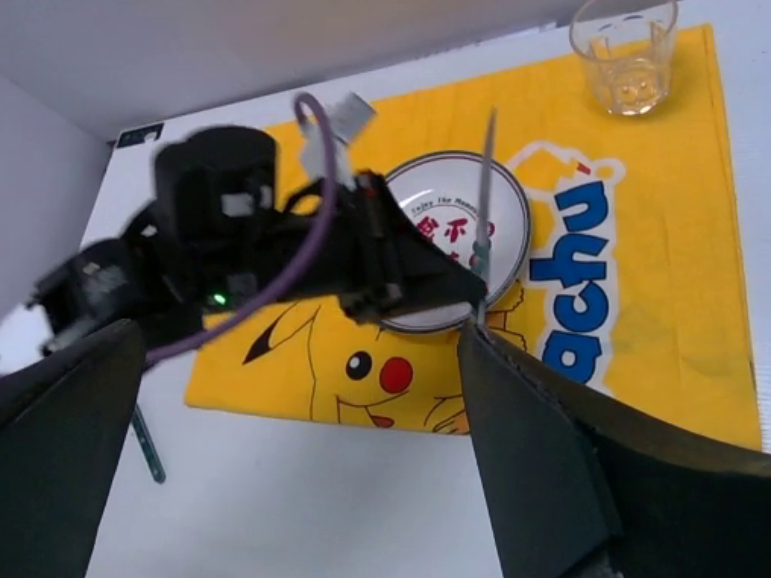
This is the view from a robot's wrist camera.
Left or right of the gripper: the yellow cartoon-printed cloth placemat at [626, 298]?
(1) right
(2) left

1

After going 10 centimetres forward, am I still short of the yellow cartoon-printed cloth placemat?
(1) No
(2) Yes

2

